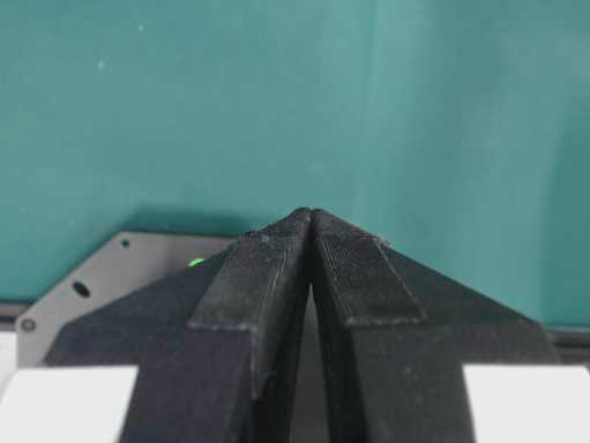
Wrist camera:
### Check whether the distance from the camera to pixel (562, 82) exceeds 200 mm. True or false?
true

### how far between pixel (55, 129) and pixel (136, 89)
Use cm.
5.4 cm

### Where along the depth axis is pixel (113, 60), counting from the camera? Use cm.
43.1 cm

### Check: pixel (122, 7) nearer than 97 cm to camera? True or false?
true

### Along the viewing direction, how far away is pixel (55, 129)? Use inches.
17.3 in

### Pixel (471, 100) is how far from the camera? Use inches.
17.9 in

